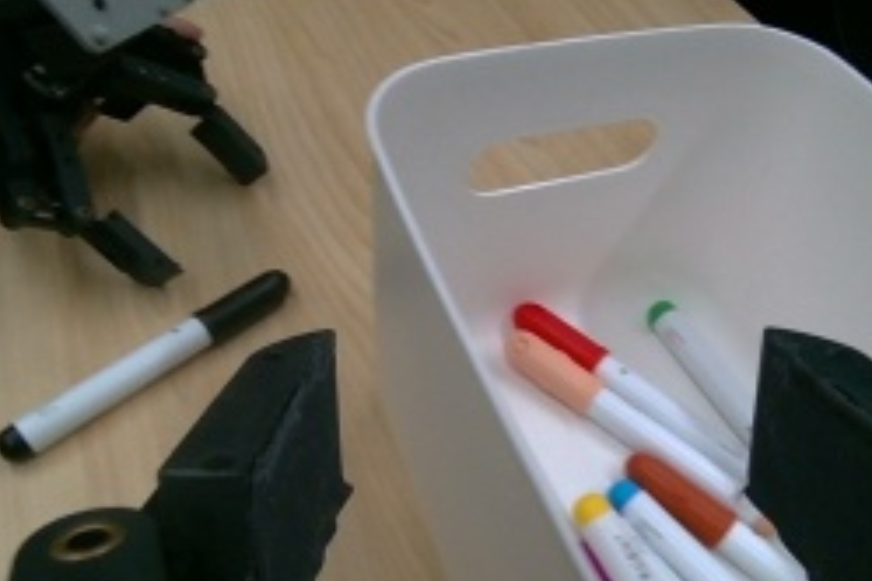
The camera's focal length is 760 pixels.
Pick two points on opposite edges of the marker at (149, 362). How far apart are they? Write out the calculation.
Real span ~ 13.1 cm
Edge pixels: (0, 452), (285, 281)
Span in the image = sqrt((285 - 0)**2 + (452 - 281)**2) = 332 px
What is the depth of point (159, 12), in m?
0.307
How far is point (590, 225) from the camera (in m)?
0.334
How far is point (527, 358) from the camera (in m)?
0.334
